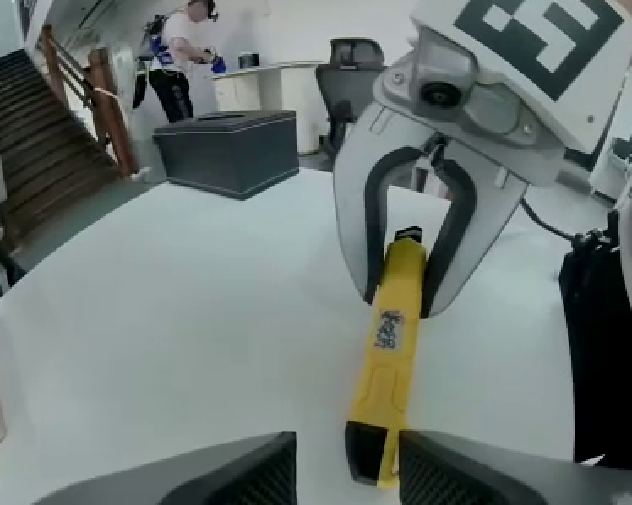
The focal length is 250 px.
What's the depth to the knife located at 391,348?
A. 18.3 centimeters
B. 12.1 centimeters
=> B.
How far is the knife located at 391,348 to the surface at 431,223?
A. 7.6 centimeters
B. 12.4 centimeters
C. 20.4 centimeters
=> C.
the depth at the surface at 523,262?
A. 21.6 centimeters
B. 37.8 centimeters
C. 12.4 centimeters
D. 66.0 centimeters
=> A.
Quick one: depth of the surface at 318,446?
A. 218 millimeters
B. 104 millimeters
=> B.
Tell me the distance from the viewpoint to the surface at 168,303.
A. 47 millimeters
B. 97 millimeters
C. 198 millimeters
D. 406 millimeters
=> C.
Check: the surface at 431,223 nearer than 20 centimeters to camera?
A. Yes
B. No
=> B.
